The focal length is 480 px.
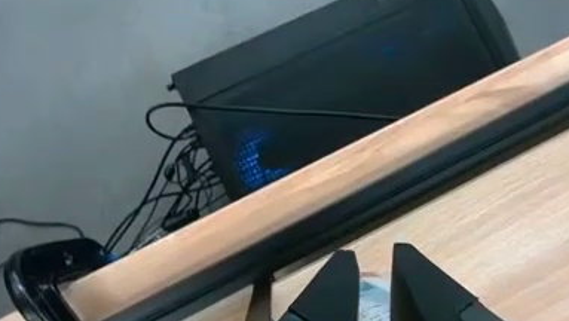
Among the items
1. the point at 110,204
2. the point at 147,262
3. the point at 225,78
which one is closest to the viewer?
the point at 147,262

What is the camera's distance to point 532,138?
0.847 ft

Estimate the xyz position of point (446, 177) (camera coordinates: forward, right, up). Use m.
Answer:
(0.272, 0.093, -0.010)

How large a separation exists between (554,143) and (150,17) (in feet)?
3.442

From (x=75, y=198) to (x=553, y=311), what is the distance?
3.436 feet

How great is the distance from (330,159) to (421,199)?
6.1cm

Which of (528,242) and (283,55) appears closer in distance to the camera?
(528,242)

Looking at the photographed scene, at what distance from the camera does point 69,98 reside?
1.119 meters

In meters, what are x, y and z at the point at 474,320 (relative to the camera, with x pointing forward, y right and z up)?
(0.067, 0.028, -0.023)

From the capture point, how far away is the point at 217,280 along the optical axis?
0.275 m

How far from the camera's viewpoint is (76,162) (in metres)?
1.104

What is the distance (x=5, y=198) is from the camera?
109.2cm

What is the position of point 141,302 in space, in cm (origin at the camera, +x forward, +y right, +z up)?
(26.8, -7.9, -7.9)

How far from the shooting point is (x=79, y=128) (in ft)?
3.650

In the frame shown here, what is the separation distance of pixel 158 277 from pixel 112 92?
3.074ft

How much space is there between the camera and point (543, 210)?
0.247 meters

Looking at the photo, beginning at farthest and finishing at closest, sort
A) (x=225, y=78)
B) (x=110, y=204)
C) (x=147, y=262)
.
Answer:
(x=110, y=204) → (x=225, y=78) → (x=147, y=262)

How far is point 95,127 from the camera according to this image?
1114mm

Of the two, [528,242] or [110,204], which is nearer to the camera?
[528,242]

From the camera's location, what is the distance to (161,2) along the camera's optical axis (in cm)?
114.8

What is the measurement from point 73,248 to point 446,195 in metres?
0.228

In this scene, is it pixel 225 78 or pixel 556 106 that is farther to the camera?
pixel 225 78

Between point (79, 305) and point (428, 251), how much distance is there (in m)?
0.190
